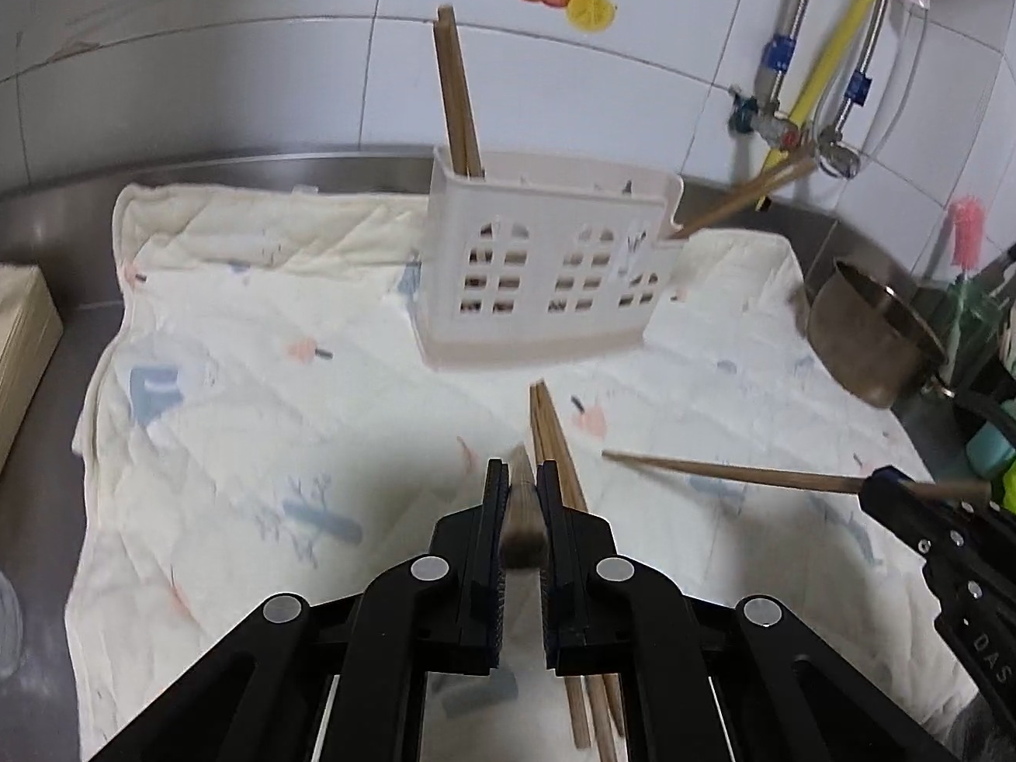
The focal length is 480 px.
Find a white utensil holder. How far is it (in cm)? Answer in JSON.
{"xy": [550, 257], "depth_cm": 30.2}
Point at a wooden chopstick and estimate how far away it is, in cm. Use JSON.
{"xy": [546, 425], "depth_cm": 31.4}
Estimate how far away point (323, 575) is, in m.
0.209
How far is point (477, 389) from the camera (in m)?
0.333
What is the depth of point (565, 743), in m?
0.168
